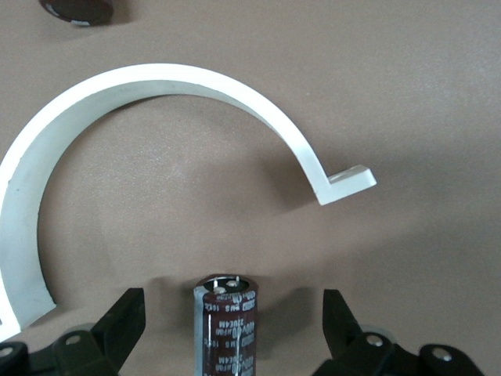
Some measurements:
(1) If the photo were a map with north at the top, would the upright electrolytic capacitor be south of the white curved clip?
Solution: yes
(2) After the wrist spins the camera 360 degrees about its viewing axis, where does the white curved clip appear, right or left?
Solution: left
